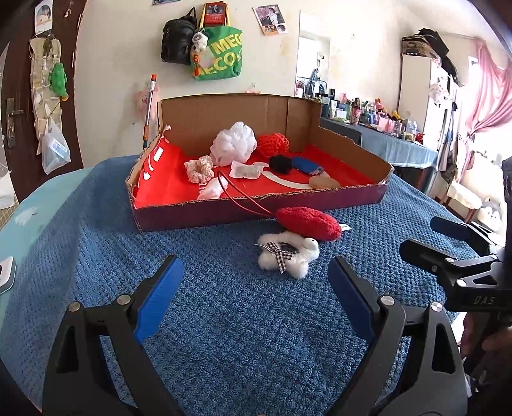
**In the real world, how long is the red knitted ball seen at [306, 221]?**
Judging from the image, the red knitted ball seen at [306, 221] is about 7.3 centimeters long.

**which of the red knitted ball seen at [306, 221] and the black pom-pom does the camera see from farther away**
As for the red knitted ball seen at [306, 221] and the black pom-pom, the farther away is the black pom-pom.

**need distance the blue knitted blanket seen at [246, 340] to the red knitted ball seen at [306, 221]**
The distance of the blue knitted blanket seen at [246, 340] from the red knitted ball seen at [306, 221] is about 12.5 centimeters.

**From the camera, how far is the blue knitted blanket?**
The range from the camera to the blue knitted blanket is 11.3 centimeters.

